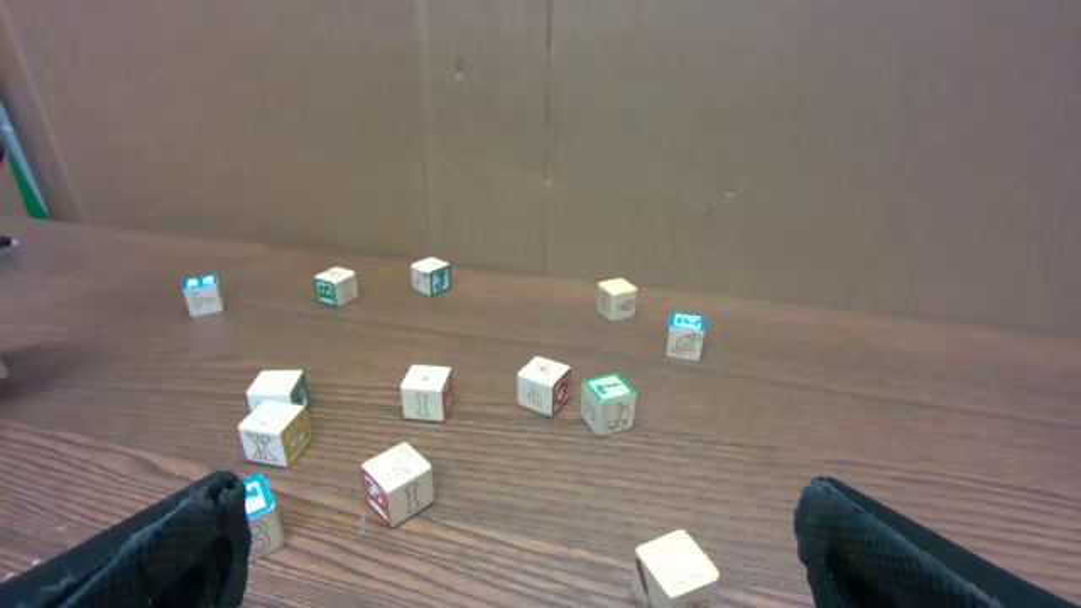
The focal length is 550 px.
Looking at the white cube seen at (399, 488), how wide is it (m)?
0.040 m wide.
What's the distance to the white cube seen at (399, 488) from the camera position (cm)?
Maybe 30.8 cm.
